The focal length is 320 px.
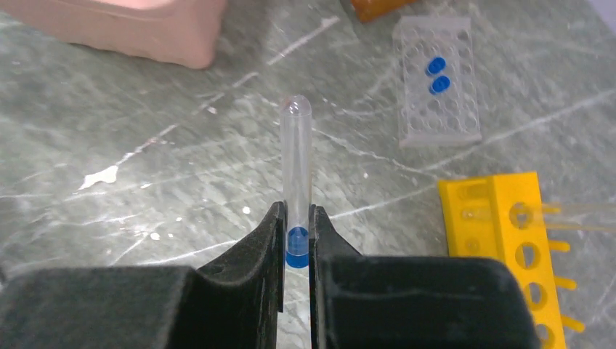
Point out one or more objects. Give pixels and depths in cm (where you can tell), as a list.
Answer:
- yellow holed rack (508, 240): 25.0 cm
- thin clear tube (296, 157)
- clear rack (438, 80)

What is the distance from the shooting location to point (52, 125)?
322 millimetres

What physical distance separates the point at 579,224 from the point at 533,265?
159mm

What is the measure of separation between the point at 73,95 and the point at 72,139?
0.153 ft

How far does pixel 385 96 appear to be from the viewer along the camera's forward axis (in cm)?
35.2

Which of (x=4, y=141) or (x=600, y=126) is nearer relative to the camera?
(x=4, y=141)

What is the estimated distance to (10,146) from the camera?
1.039ft

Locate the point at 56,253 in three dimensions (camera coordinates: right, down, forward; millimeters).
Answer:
(-255, 79, 308)

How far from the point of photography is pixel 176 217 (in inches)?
12.63

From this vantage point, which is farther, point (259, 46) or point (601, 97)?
point (601, 97)

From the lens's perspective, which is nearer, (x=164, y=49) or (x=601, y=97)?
(x=164, y=49)

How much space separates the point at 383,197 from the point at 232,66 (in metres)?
0.217

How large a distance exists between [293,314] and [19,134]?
0.334 meters

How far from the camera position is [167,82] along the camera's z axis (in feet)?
1.101

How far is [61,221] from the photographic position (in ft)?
1.024

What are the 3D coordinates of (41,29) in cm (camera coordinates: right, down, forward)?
(-25.5, -13.4, 29.3)

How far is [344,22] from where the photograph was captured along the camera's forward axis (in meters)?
0.358

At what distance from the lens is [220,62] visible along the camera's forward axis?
0.343 m
